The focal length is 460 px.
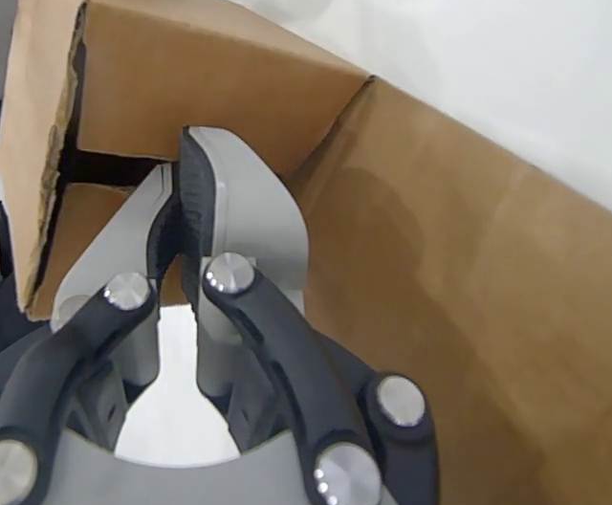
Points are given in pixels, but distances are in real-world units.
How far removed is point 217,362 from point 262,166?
42mm

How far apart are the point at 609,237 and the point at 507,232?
0.018m

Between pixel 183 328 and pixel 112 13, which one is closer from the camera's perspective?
pixel 112 13

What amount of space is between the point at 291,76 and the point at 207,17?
0.027m

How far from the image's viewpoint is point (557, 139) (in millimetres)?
95

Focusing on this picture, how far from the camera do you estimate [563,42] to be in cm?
9.1

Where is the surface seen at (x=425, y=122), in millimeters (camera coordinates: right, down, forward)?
(29, -32, 114)

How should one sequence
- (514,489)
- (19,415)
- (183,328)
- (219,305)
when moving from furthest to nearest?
(183,328) → (514,489) → (219,305) → (19,415)

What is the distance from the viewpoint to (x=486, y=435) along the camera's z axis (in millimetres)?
109

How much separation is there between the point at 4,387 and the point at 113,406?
0.021m

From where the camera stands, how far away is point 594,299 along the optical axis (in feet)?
0.305

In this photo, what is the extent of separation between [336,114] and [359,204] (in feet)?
0.090

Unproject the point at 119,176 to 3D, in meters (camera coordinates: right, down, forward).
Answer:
(-0.053, -0.021, 0.122)

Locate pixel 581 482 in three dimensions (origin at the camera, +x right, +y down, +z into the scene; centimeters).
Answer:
(4.8, 4.0, 9.6)

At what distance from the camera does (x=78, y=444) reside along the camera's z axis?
0.207ft

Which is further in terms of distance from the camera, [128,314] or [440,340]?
[440,340]

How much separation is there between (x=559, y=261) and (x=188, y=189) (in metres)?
0.078

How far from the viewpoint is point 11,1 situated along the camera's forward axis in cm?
12.3

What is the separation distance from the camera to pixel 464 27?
105 millimetres

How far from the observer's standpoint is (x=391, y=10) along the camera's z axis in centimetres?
11.9

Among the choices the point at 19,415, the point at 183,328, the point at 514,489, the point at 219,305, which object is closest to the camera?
the point at 19,415

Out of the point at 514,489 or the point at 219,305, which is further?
the point at 514,489

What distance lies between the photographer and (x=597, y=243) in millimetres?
92
